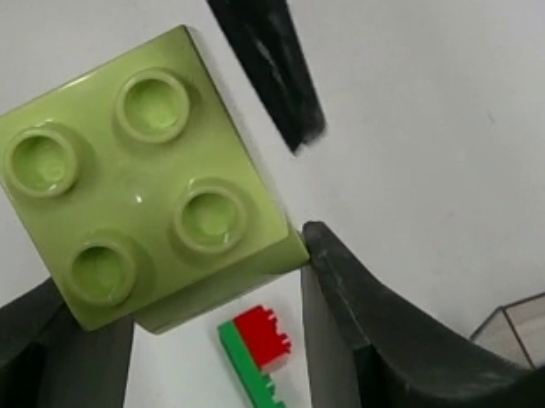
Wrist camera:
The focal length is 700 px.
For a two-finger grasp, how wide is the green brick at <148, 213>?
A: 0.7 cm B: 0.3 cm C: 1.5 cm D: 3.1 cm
D
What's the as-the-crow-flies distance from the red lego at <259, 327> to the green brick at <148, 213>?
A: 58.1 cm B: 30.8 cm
B
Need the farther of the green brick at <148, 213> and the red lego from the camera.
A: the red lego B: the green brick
A
